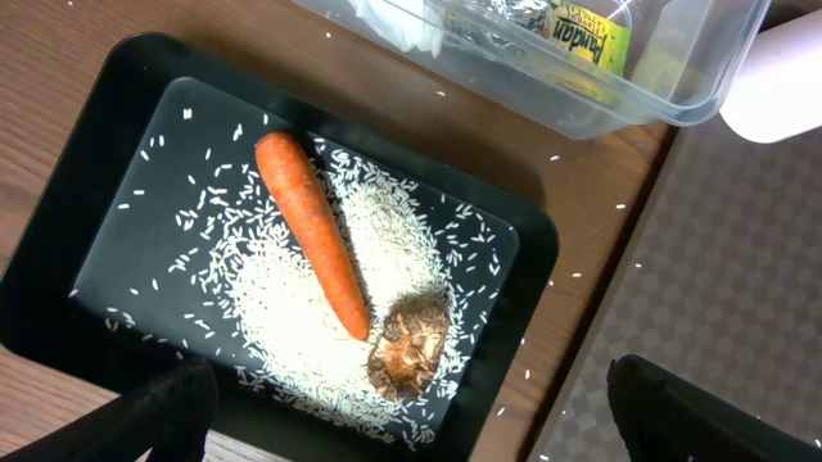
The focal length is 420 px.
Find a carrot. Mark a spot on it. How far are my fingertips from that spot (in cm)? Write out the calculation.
Where the fingertips would meet: at (408, 379), depth ≈ 9.5 cm
Carrot: at (284, 166), depth ≈ 23.8 cm
Forward = object depth - fingertip depth = 23.8 - 9.5 = 14.3 cm
Right of the fingertips ≈ -7.3 cm
Down from the fingertips ≈ -7.1 cm
Distance = sqrt(forward^2 + right^2 + down^2) = sqrt(14.3^2 + (-7.3)^2 + (-7.1)^2) = 17.6 cm
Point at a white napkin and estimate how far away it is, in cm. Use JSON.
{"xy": [398, 25], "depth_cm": 24.2}
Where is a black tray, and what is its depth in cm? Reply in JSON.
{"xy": [49, 333], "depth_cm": 23.9}
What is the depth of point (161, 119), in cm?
25.7
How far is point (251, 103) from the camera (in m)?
0.261
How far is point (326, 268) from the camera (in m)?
0.248
